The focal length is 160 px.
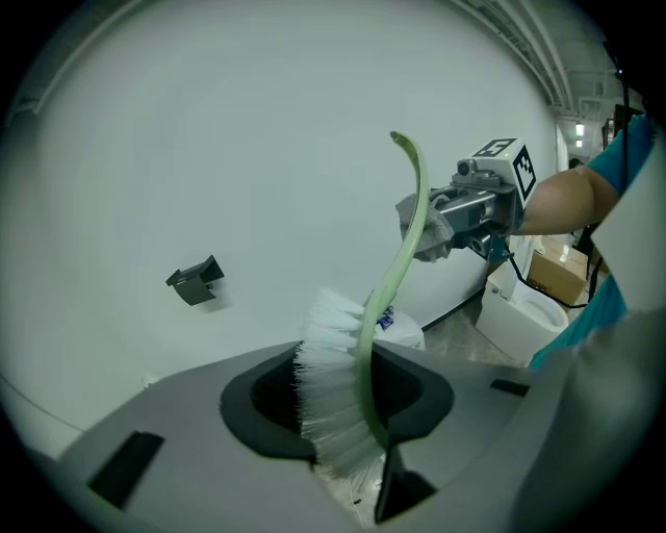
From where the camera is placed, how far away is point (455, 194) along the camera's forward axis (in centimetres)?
16.8

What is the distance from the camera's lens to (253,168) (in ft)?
1.407

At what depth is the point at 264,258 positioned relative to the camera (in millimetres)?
573

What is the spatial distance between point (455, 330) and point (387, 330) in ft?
3.307

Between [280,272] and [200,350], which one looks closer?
[280,272]

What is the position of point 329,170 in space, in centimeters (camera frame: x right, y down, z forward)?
(-0.8, -33.0, 49.5)

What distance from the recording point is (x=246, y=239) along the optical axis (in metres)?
0.524

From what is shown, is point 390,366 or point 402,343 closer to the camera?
point 390,366

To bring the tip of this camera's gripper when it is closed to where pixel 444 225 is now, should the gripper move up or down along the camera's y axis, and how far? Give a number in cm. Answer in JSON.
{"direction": "up", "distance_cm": 9.3}

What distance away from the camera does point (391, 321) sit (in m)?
0.609

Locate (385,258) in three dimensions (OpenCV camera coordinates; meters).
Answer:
(0.255, -0.031, 0.721)

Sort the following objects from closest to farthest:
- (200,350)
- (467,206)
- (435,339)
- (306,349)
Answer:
(306,349), (467,206), (200,350), (435,339)

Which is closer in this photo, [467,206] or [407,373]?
[407,373]

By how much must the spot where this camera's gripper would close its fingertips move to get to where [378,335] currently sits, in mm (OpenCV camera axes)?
(173, 221, 457)

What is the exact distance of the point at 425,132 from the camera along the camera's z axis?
19.45 inches

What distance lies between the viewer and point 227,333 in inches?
26.54

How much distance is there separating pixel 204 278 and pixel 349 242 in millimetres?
596

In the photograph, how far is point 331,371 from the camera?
80 millimetres

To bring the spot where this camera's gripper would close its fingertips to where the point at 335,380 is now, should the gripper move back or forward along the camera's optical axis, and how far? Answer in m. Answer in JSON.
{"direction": "back", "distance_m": 0.031}

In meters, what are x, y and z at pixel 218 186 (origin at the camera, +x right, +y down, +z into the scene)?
(-0.376, -0.260, 0.421)

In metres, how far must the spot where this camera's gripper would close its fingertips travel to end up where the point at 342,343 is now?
0.021

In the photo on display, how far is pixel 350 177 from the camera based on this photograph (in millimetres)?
523

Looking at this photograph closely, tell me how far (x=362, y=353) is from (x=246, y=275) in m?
0.612

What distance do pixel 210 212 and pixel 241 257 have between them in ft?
0.647

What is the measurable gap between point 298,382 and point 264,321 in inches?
28.19

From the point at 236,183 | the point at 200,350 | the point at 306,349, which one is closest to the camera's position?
the point at 306,349

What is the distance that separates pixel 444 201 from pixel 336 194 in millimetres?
448
